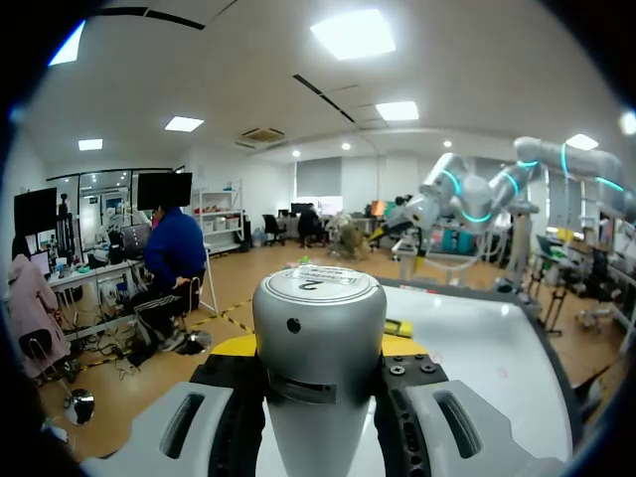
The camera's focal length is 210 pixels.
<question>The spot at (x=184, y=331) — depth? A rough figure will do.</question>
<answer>Around 5 ft.</answer>
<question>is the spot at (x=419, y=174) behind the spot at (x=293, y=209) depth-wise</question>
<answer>No.</answer>
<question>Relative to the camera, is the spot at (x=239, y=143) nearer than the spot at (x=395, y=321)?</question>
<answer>No.</answer>
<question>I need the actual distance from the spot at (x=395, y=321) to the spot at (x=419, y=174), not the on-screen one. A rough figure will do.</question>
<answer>Around 16 ft.</answer>
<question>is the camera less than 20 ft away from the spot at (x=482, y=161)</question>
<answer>Yes.</answer>
